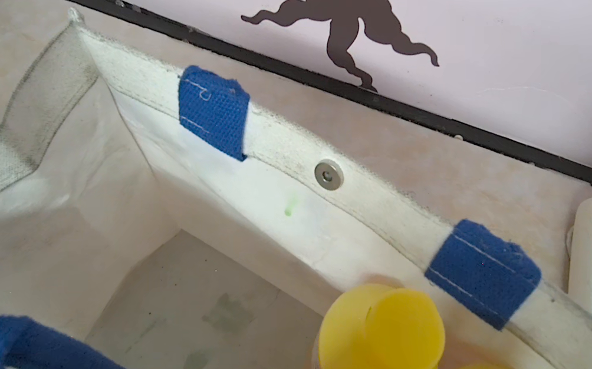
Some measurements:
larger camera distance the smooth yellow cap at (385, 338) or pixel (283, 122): Pixel (283, 122)
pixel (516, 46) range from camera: 41.6 centimetres
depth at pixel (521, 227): 41.8 centimetres
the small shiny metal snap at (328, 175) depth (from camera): 18.9 centimetres
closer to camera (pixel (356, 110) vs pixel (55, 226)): Pixel (55, 226)
